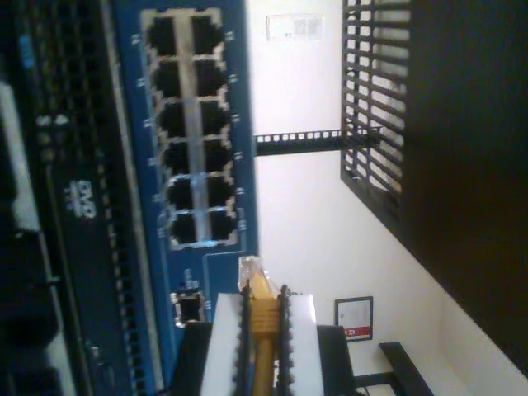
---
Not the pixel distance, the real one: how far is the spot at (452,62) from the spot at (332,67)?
1895 millimetres

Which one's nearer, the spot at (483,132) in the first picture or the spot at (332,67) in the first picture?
The spot at (483,132) in the first picture

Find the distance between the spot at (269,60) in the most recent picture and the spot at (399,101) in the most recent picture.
1814 millimetres

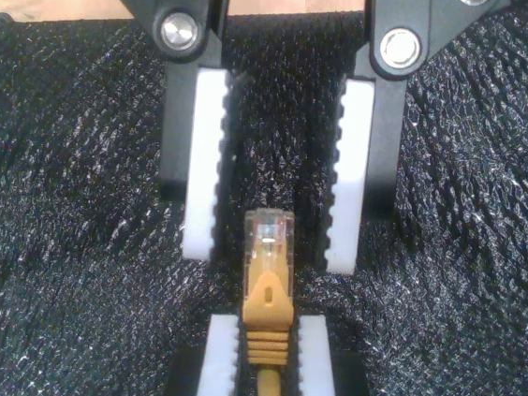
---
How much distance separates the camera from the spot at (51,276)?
410 millimetres

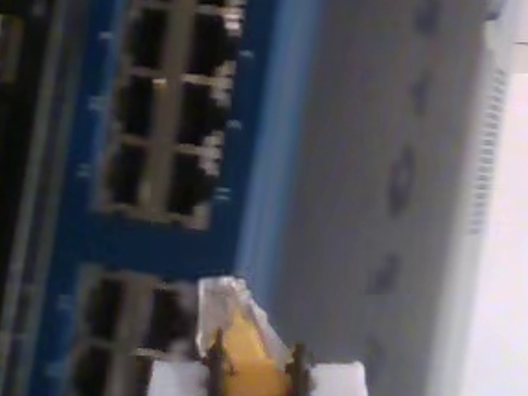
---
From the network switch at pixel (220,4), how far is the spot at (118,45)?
23 millimetres

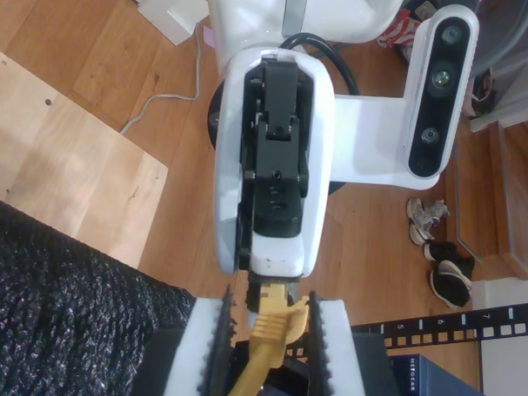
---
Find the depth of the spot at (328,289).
2126 millimetres

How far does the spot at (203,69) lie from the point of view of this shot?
2018 millimetres

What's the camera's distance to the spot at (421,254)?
2810 millimetres

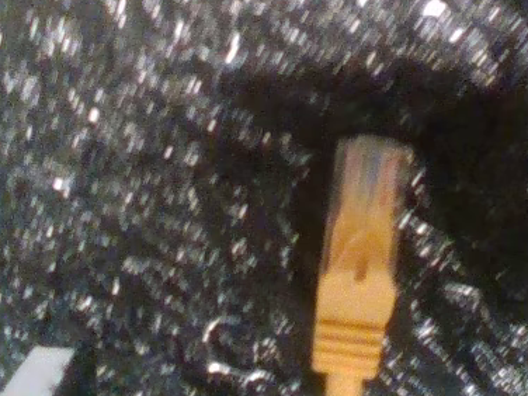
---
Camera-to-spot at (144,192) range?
143 millimetres

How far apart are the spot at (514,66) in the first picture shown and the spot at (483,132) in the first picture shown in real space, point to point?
46 millimetres

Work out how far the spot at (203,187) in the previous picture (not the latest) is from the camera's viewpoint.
1841 millimetres

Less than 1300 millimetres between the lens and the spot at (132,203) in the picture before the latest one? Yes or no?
Yes

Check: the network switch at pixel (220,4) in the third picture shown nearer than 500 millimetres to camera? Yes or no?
Yes

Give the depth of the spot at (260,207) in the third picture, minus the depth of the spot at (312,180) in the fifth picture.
79 millimetres

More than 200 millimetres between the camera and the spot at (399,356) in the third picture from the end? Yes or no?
Yes

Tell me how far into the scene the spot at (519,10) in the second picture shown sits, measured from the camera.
428 millimetres

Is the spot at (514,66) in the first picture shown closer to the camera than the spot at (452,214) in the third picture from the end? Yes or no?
Yes

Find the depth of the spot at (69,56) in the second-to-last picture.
1591 millimetres

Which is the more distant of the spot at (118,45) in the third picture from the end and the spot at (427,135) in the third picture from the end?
The spot at (427,135) in the third picture from the end

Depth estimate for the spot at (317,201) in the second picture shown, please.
407 millimetres

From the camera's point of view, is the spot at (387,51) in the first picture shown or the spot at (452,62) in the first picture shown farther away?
The spot at (387,51) in the first picture shown

